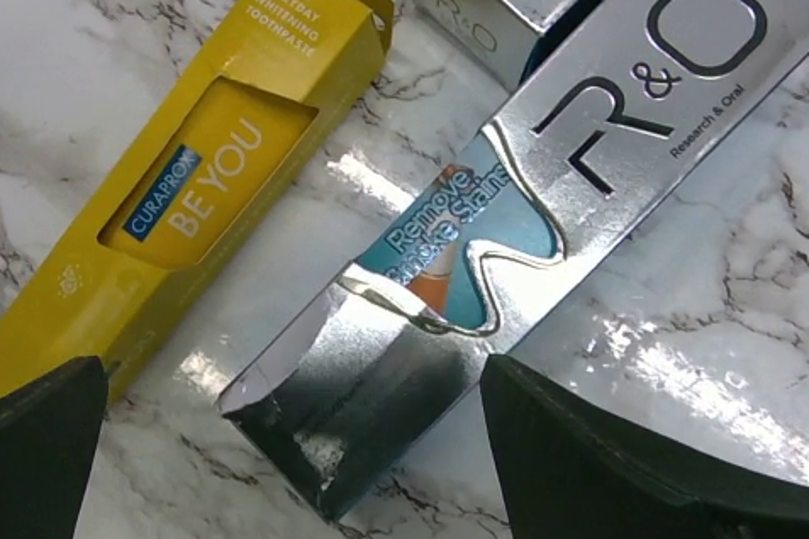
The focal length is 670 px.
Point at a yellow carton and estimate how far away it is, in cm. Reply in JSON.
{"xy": [299, 50], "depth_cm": 19.2}
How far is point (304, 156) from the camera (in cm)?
21.7
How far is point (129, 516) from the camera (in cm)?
22.6
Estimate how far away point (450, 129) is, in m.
0.22
